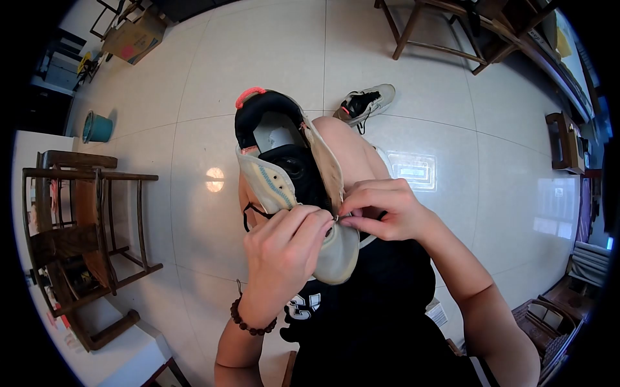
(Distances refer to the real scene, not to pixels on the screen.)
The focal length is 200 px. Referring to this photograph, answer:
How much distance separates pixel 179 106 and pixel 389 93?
1.064 meters

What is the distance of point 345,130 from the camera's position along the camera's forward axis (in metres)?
0.332

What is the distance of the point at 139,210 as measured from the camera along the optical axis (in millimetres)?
724

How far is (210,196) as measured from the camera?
83.5 cm

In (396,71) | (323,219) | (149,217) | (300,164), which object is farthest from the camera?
(149,217)

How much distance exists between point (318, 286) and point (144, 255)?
1015 millimetres

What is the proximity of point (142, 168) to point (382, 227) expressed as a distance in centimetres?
129.6

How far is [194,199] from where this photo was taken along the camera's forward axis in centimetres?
84.9

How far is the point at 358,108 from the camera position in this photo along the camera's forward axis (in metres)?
0.711

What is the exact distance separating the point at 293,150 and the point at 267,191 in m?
0.058

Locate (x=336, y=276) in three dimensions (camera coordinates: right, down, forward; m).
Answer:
(0.032, 0.133, 0.281)

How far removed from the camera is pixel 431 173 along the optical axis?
2.500 ft

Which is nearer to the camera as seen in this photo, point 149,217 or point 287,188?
point 287,188

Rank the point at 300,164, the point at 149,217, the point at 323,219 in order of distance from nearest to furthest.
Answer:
the point at 323,219 → the point at 300,164 → the point at 149,217

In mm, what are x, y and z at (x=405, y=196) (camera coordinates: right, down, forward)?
(104, 9, 212)

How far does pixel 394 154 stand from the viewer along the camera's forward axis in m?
0.767

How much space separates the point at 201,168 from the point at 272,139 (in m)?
0.757

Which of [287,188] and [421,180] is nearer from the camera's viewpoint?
[287,188]

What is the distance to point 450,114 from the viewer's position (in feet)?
2.447

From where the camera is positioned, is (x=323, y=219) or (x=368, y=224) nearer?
(x=323, y=219)

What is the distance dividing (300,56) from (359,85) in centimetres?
31.6

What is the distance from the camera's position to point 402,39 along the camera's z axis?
1.989 ft

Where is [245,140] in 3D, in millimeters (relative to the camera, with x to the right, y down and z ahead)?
(-82, -57, 220)
